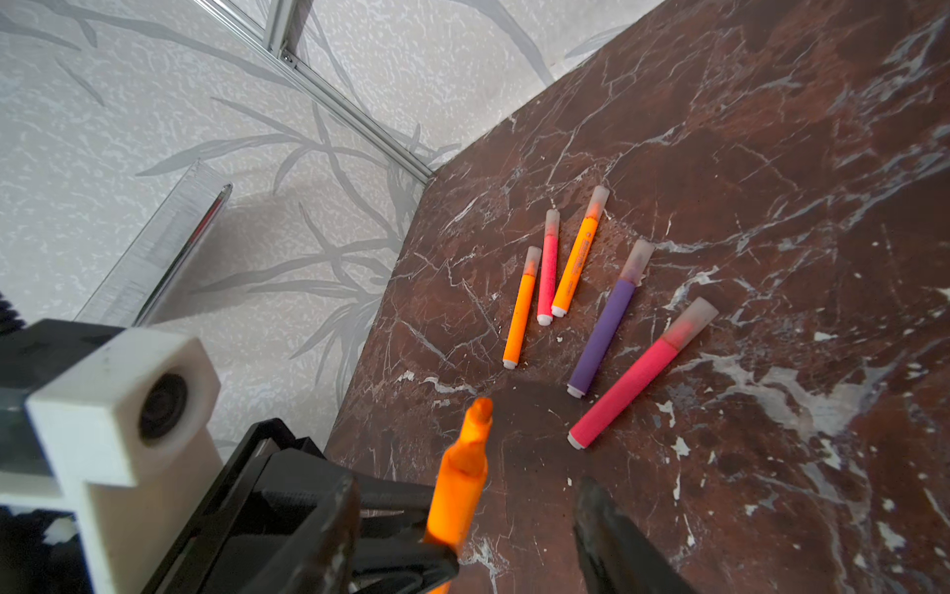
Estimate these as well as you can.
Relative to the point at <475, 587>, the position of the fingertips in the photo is higher.
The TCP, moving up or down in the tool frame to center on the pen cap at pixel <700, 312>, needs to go 2.0 cm down.
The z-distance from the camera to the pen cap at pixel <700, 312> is 22.4 cm.
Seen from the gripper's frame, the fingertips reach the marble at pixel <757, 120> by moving 23.3 cm to the right, 8.7 cm up and 22.7 cm forward.
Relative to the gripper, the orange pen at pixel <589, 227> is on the right.
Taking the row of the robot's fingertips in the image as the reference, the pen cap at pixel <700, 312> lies above it.
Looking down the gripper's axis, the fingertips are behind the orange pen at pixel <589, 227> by 26.5 cm.
